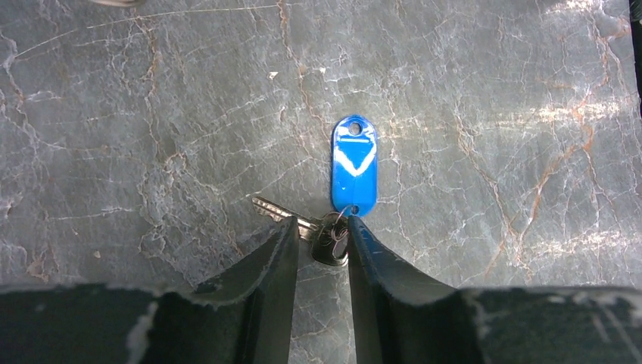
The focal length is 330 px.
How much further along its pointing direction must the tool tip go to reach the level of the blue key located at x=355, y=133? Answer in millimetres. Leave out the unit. 39
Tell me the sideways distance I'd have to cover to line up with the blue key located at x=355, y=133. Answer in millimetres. 16 right
